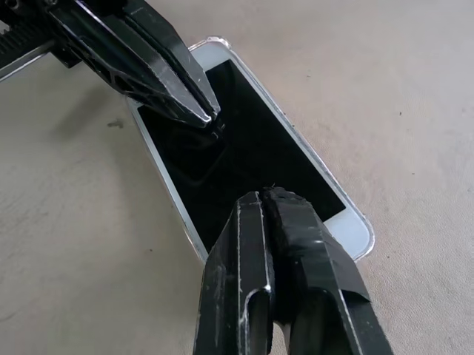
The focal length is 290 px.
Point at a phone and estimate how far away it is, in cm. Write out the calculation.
Location: (252, 149)
Edges: (184, 222), (299, 134)
Size in pixels = sqrt((299 - 184)^2 + (222 - 134)^2) = 145 px
Real size ≈ 5.9 cm
Depth = focal length * real size / size in pixels = 290 * 5.9 / 145 = 11.8 cm
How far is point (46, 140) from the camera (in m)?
0.135
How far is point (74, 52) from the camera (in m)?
0.119
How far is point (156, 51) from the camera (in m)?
0.110
